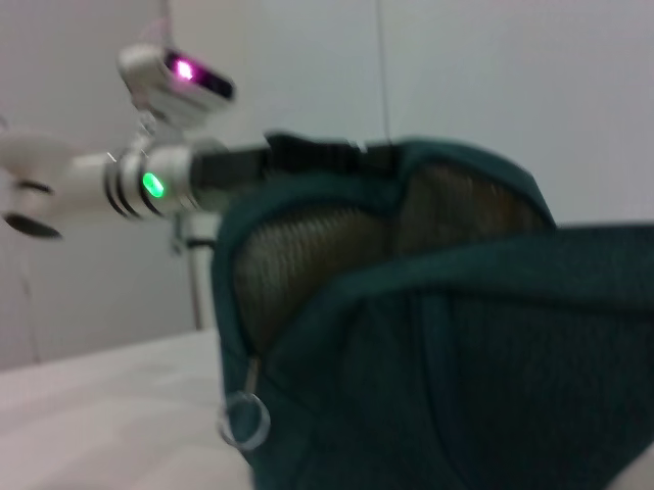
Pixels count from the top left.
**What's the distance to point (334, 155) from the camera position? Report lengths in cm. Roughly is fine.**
36cm

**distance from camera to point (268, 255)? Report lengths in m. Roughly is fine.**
0.33m

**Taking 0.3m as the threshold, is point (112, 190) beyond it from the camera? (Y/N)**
Y

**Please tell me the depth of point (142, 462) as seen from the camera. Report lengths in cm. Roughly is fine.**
48cm

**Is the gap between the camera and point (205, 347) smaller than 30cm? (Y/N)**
N

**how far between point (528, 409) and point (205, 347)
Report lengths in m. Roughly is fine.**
0.55m

